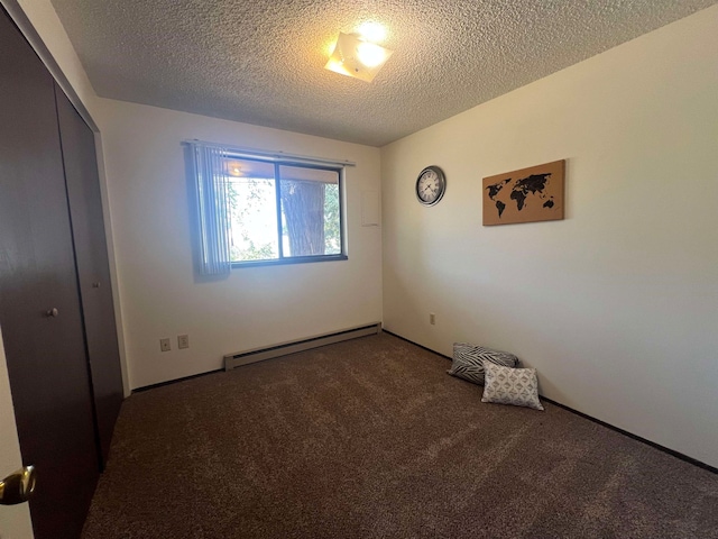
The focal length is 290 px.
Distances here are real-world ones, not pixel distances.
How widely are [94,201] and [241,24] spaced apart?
150 cm

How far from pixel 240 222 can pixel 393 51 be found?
1.99 metres

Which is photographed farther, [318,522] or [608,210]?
[608,210]

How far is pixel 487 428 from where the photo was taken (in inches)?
75.4

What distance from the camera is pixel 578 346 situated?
203cm

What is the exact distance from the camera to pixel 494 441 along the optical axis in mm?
1787

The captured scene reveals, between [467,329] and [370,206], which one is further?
[370,206]

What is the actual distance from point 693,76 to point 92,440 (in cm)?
357

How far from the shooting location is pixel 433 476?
154 centimetres

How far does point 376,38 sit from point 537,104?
1.29m

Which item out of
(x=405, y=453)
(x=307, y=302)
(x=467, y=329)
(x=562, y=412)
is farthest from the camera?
(x=307, y=302)

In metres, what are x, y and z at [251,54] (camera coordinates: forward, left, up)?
(1.75, 0.64, 1.28)

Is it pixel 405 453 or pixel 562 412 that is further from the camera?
pixel 562 412

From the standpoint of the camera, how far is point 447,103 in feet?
8.07

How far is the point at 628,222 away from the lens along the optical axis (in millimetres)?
1755

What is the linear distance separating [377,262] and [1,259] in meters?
3.18

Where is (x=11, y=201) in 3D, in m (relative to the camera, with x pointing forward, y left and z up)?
(0.94, 1.11, 0.22)

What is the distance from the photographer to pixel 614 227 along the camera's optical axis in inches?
71.4

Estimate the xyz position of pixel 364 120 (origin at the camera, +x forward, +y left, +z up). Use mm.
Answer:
(2781, -48, 1407)

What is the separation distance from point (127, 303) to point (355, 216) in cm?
235

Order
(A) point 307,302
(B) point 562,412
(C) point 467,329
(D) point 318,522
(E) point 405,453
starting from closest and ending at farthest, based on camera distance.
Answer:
(D) point 318,522 < (E) point 405,453 < (B) point 562,412 < (C) point 467,329 < (A) point 307,302

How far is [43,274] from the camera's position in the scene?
1103mm

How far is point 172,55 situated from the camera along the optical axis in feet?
5.76
